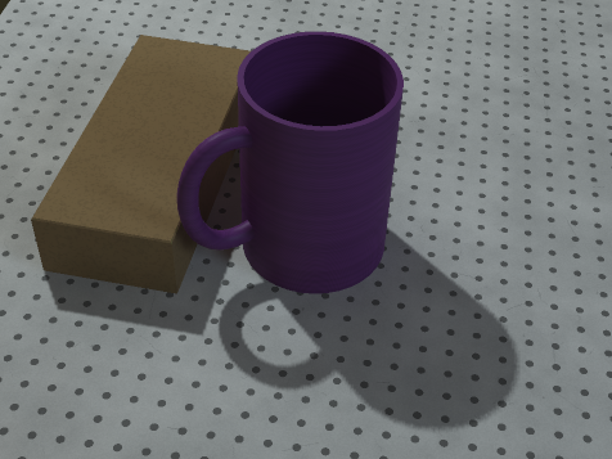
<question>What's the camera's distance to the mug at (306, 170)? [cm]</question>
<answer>43.3</answer>
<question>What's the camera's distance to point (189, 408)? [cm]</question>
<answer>44.1</answer>
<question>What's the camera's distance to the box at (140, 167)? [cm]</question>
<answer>50.0</answer>
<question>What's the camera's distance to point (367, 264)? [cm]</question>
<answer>49.2</answer>
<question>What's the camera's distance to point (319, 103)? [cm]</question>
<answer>49.8</answer>
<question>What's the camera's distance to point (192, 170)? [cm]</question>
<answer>43.5</answer>
